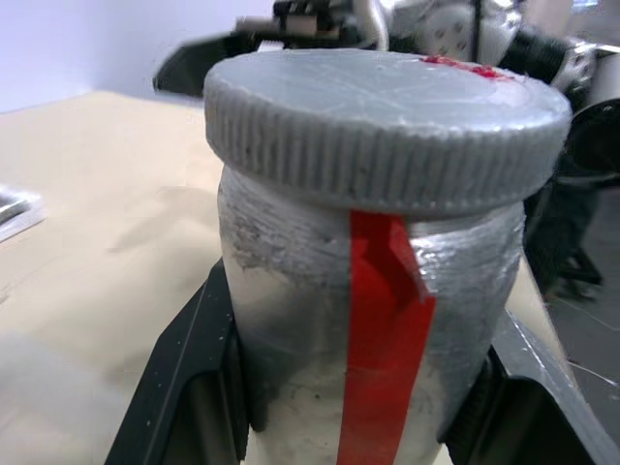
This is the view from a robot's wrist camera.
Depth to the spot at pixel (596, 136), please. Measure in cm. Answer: 27.0 centimeters
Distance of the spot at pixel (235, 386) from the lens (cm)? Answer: 6.3 centimeters
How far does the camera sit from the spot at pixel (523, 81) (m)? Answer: 0.066 meters
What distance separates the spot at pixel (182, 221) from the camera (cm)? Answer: 36.4 centimeters
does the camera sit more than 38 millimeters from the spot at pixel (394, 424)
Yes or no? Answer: yes
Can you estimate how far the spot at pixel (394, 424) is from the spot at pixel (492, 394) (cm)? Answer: 1.6 centimeters
